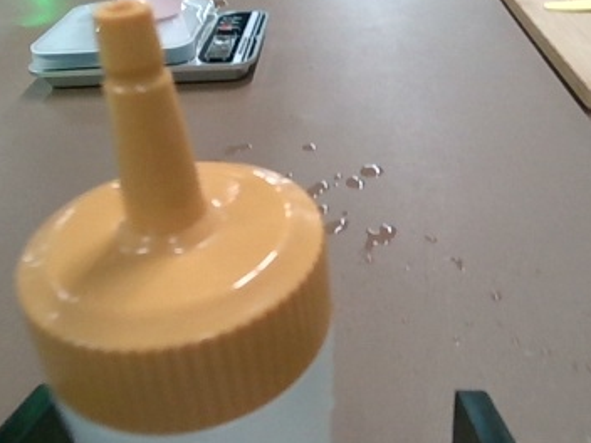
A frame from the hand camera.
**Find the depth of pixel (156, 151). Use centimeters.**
9.7cm

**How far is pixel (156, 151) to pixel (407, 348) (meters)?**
0.226m

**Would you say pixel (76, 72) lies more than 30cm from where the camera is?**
Yes

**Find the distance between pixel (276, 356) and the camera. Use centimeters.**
9.9cm

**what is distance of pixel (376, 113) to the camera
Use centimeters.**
49.2cm

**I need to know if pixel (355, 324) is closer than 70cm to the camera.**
Yes

